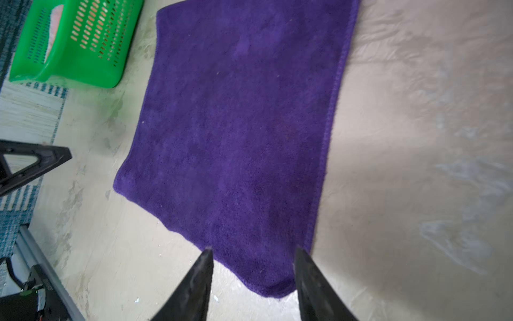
How far sideways must you move the gripper to be aligned with the green basket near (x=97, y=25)?
(1) 25.0 cm to the right
(2) 25.0 cm to the left
2
Which way, and how far, should the hand shift sideways to be centered on the purple towel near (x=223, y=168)?
(1) 2.8 cm to the left
(2) 2.8 cm to the right
1
depth of the purple towel
(1) 18.3 cm
(2) 9.1 cm
1
Looking down the gripper's axis, how far ahead of the tips is the green basket?
(1) 29.3 cm
(2) 49.2 cm
1
